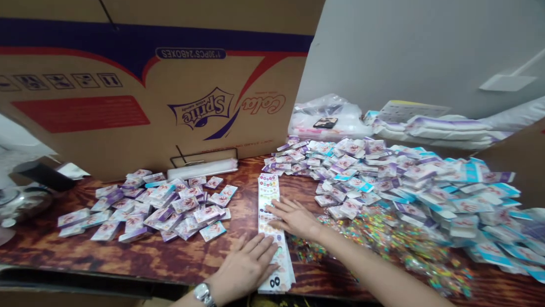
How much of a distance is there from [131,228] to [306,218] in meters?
0.45

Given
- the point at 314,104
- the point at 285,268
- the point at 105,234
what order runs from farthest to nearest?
1. the point at 314,104
2. the point at 105,234
3. the point at 285,268

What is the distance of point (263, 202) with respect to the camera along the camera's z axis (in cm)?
42.8

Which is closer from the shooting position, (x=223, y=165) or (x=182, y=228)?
(x=182, y=228)

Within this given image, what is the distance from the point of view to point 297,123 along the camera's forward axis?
27.64 inches

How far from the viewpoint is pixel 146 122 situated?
1.248ft

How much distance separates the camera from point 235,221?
420 mm

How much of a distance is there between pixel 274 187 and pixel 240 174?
0.17 metres

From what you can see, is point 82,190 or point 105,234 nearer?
point 105,234

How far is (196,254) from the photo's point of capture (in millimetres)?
330

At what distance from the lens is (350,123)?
71.9cm

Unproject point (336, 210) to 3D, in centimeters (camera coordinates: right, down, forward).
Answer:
(18.8, 22.5, 46.7)

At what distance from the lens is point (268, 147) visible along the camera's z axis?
666 mm

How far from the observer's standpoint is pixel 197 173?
0.53 m

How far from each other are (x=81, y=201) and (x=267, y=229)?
60.6cm

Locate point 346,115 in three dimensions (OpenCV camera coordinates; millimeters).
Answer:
(338, -231, 796)

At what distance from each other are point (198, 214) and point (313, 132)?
0.58 m

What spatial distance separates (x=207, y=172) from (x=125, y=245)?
333 millimetres

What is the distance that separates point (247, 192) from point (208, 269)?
0.893ft

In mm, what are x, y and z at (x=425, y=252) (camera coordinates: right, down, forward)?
(376, 327, 403)

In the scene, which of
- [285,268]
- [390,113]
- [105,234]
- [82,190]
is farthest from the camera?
[390,113]

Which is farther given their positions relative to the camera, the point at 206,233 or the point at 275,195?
the point at 275,195

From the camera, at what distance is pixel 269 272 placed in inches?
10.79
